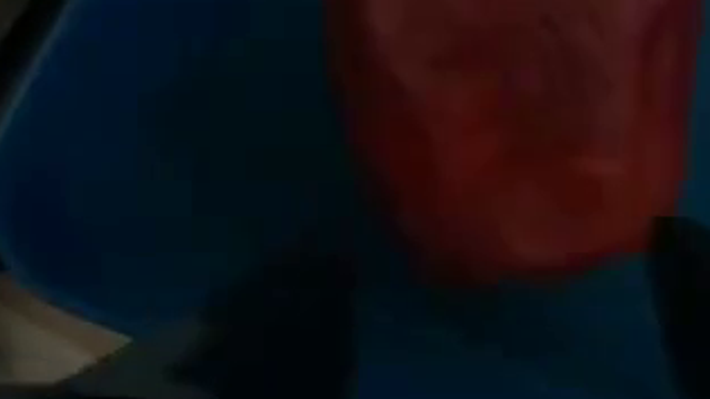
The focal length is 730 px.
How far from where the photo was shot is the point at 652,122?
0.344 ft

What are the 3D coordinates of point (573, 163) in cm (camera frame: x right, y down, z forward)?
(3.2, -0.5, 10.5)

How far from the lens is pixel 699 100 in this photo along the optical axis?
0.557 feet

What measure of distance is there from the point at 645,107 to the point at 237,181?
0.321 ft

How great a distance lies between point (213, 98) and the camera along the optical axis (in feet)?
0.56

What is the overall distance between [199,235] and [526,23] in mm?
97

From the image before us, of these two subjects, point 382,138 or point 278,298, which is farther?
point 382,138

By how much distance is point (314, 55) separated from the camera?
0.17 m

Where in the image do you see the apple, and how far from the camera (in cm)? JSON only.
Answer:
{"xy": [510, 39], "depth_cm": 10.2}

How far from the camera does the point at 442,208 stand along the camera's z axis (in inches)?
4.29

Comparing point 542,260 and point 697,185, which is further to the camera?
point 697,185

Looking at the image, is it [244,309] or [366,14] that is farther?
[366,14]

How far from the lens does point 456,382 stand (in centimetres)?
14.9

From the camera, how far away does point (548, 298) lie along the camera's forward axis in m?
0.17

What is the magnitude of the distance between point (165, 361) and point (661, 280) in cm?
6.5

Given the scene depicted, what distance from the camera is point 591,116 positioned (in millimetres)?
103

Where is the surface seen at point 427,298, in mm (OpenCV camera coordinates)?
(17, 23, 172)

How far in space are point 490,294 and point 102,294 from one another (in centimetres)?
8.9
